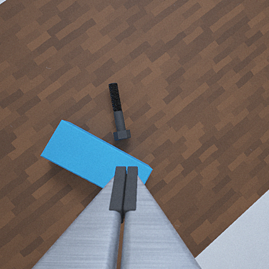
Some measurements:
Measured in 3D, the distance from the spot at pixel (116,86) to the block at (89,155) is 9.2 centimeters.
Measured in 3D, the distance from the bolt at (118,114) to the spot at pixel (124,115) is 1.7 centimeters.
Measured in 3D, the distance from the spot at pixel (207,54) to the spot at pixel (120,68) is 12.3 centimeters.
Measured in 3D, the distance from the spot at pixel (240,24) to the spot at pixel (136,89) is 17.7 centimeters.
